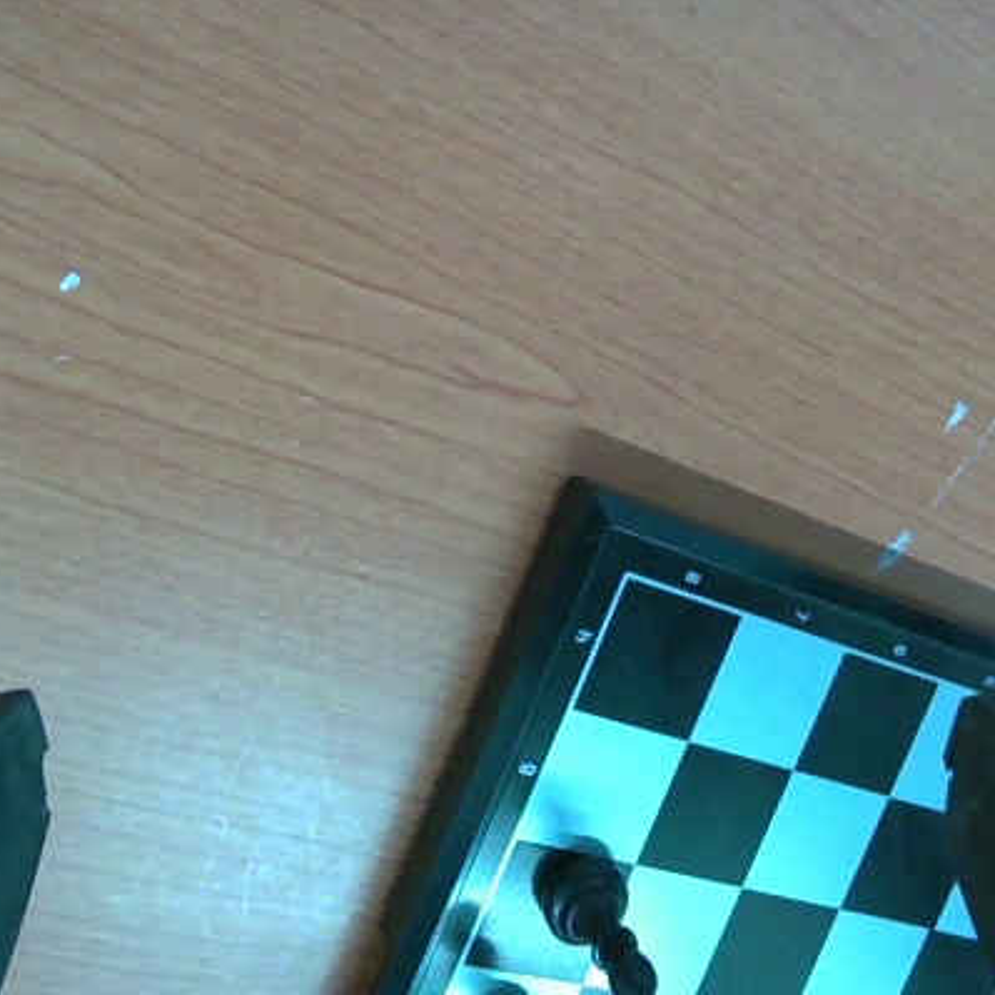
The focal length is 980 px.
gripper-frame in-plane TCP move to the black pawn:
Right: 19 mm / down: 116 mm.
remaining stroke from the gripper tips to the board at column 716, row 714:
102 mm.
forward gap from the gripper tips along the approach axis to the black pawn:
78 mm.
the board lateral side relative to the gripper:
Right.
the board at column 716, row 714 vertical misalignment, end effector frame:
Down: 89 mm.
